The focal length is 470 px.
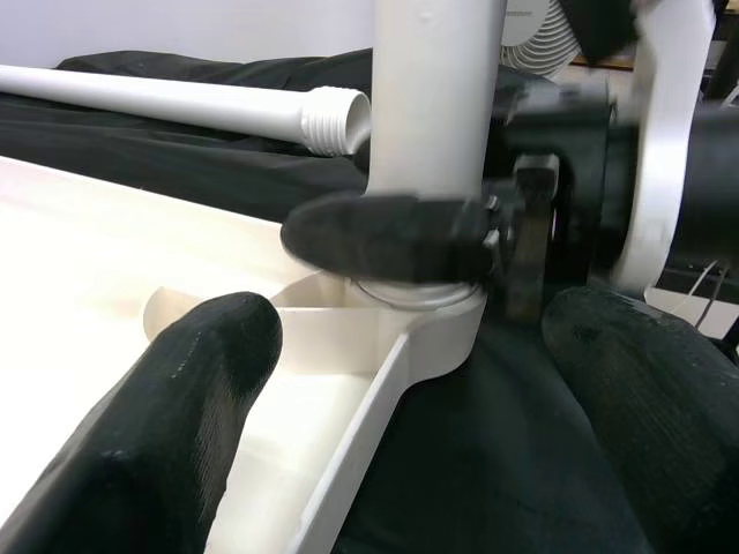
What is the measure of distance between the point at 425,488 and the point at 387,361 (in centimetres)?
4.9

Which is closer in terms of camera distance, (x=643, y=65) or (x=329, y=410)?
(x=643, y=65)

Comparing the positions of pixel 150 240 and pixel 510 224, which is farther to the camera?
pixel 150 240

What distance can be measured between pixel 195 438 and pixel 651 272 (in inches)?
4.16

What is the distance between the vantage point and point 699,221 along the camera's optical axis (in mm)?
108

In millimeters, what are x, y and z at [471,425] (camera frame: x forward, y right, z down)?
(174, 37, 54)

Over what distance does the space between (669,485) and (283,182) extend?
0.901ft

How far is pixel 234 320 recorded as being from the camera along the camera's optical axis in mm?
82

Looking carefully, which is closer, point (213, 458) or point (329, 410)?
point (213, 458)

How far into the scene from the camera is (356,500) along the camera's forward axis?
150 mm

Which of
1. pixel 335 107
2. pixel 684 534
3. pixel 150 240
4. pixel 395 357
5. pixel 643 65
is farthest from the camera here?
pixel 335 107

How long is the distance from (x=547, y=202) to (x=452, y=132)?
0.107 ft

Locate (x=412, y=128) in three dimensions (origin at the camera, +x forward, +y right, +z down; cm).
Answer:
(13.0, 1.1, -4.2)

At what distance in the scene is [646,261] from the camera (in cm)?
11.0

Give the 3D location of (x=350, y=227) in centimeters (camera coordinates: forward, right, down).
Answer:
(12.6, -0.6, -1.4)

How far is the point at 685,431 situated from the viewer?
6.1 centimetres

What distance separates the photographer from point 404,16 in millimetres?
122

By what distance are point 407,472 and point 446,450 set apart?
1.7 cm

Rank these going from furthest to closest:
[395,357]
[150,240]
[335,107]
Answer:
[335,107] > [150,240] > [395,357]

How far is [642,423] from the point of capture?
69mm

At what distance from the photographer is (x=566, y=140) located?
0.385ft

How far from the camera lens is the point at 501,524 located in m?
0.14
